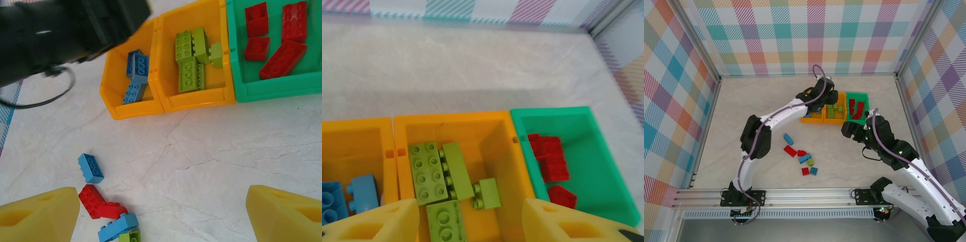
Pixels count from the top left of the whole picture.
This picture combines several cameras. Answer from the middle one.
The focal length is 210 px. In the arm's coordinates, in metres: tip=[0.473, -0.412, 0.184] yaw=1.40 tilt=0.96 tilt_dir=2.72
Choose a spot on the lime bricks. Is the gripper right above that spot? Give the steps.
Lime bricks: at (429, 172)
Spot straight below the gripper: (424, 224)
Error right in the picture ≈ -0.001 m
Error up in the picture ≈ 0.049 m
Picture right, in the arm's axes = (cos(yaw), sin(yaw)) = (cos(1.40), sin(1.40)) = (0.170, 0.985)
Picture up, in the arm's axes = (-sin(yaw), cos(yaw)) = (-0.985, 0.170)
Move = error right × picture right + error up × picture up = -0.001 × (0.170, 0.985) + 0.049 × (-0.985, 0.170) = (-0.048, 0.007) m
Goal = tip + move = (0.473, -0.412) + (-0.048, 0.007) = (0.425, -0.405) m
Distance to move = √((-0.048)² + 0.007²) = 0.049 m
Lined up (within 0.02 m)? 0.049 ≥ 0.02, so no
